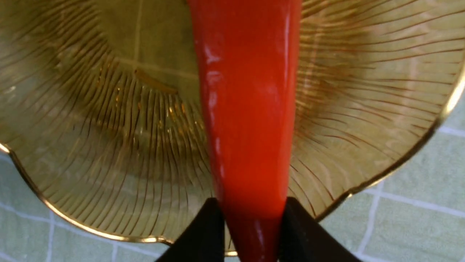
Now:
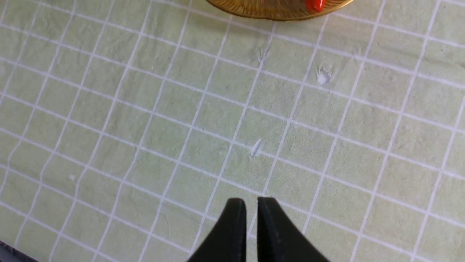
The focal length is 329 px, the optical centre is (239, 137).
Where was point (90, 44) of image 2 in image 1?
out of view
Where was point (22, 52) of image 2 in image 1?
out of view
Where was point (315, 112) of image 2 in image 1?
out of view
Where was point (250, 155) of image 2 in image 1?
out of view
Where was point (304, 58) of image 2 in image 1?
hidden
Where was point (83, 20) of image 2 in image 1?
out of view
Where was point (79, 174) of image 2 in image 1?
out of view
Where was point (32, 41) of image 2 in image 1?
out of view
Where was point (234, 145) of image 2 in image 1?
out of view
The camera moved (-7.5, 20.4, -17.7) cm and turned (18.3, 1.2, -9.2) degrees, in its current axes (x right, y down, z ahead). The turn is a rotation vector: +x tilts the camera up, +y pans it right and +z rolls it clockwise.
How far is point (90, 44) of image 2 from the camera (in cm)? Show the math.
In image 1: out of view, so can't triangulate
Estimated depth ≈ 38.9 cm
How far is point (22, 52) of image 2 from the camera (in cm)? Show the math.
In image 1: out of view, so can't triangulate
Estimated depth ≈ 40.8 cm
